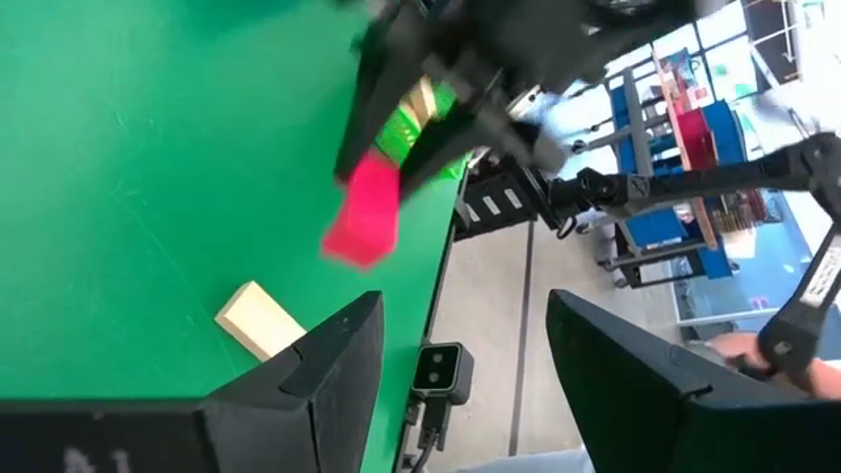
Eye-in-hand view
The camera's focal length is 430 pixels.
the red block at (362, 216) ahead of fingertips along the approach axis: 4.2 inches.
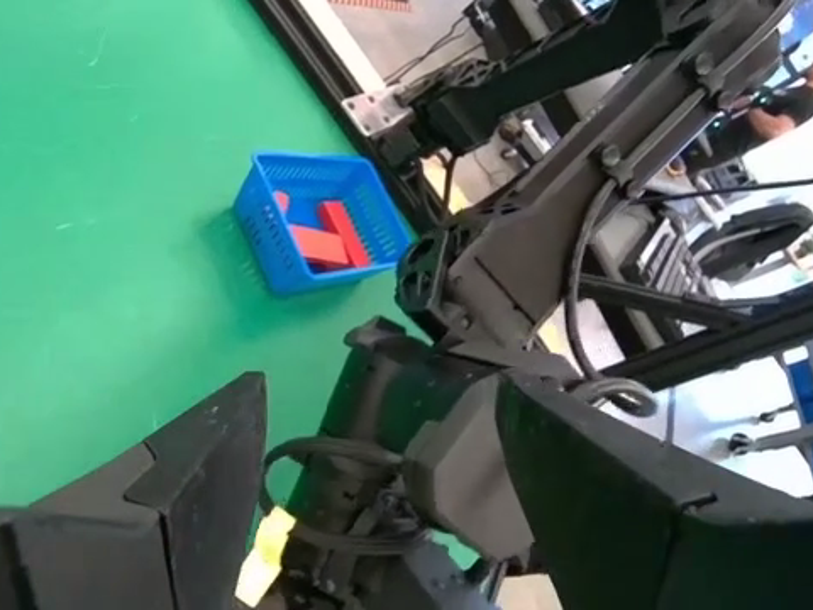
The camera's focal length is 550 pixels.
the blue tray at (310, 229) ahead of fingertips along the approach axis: 14.4 inches.
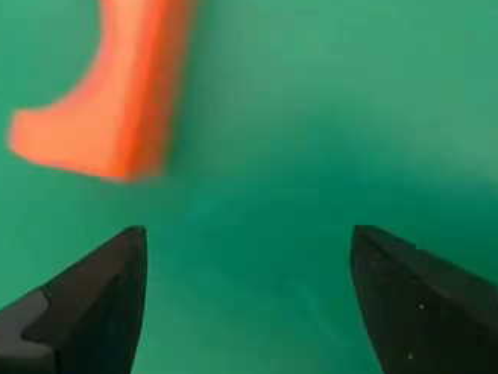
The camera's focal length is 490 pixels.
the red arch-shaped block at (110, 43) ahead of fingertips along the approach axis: 1.0 inches.
